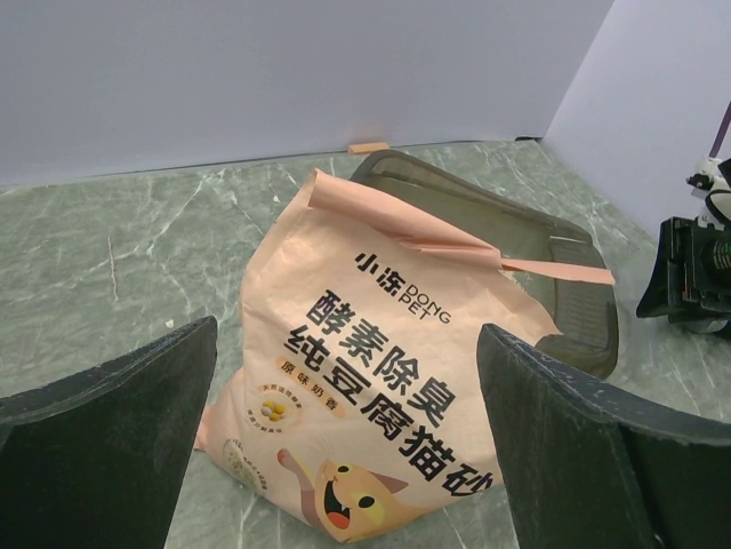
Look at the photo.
closer one (the point at 491,103, the point at 294,408): the point at 294,408
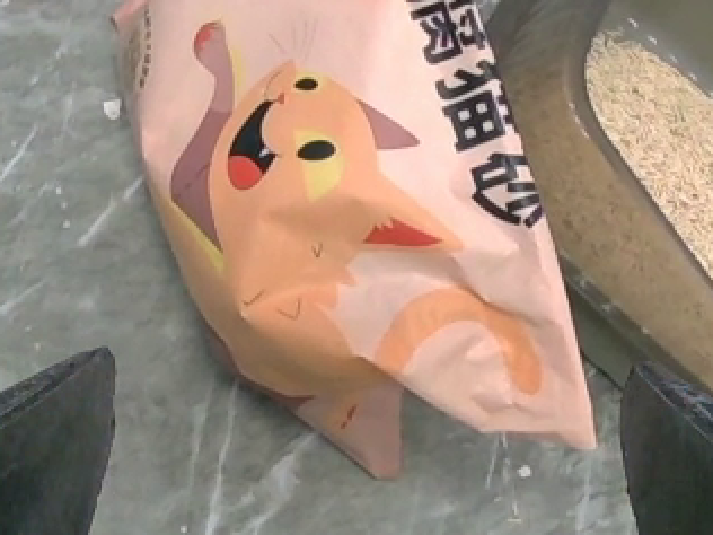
closer one (the point at 267,312, the point at 581,267): the point at 267,312
